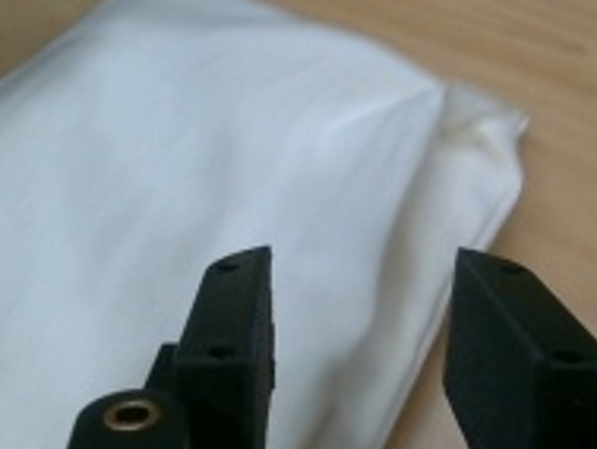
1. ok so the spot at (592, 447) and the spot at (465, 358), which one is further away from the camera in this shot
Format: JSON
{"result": "spot at (465, 358)"}
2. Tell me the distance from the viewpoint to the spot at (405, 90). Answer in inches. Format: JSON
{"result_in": 7.0}
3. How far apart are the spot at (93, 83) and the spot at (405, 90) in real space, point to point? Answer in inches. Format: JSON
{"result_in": 3.2}
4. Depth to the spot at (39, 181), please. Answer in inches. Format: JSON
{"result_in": 6.6}
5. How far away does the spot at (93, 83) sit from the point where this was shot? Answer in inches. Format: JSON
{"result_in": 7.3}
